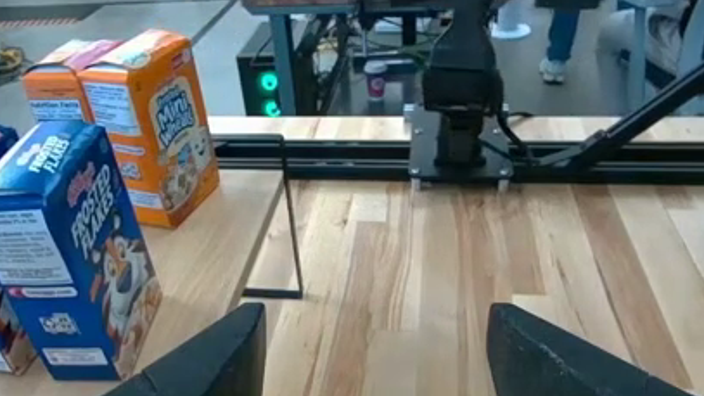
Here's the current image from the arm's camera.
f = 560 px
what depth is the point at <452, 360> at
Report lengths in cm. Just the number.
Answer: 48.5
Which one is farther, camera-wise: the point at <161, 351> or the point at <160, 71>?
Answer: point at <160, 71>
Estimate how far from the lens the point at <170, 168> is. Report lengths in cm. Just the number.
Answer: 39.9
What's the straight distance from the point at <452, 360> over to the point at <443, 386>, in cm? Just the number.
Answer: 3.0
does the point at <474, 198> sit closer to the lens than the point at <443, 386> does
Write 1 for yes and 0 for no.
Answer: 0
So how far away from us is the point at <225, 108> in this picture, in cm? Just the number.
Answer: 296.5
